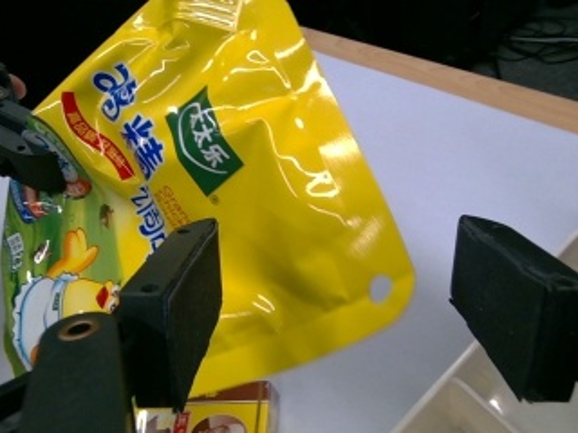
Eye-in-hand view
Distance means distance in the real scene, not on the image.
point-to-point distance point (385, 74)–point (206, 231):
429 millimeters.
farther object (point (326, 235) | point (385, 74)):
Point (385, 74).
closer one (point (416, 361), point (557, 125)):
Point (416, 361).
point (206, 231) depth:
95 millimeters.
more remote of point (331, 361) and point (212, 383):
Point (331, 361).
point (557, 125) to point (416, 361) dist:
274 millimeters.
